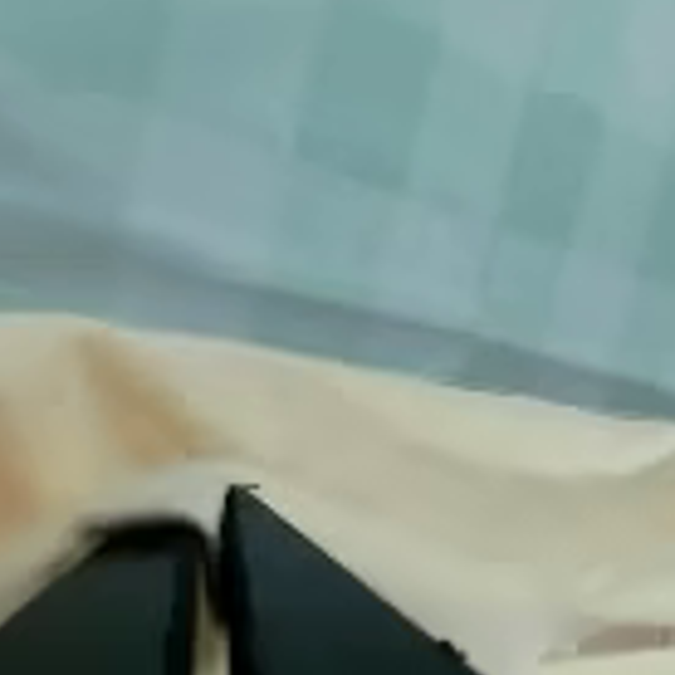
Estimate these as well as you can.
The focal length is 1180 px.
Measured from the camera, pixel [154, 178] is 8.6 in away.
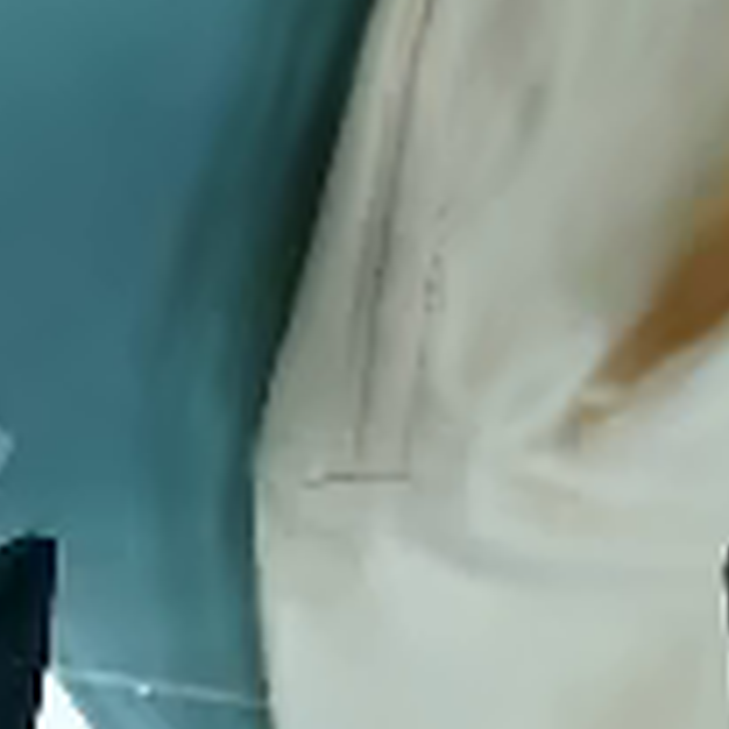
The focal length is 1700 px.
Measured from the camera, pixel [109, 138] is 6.7 in away.
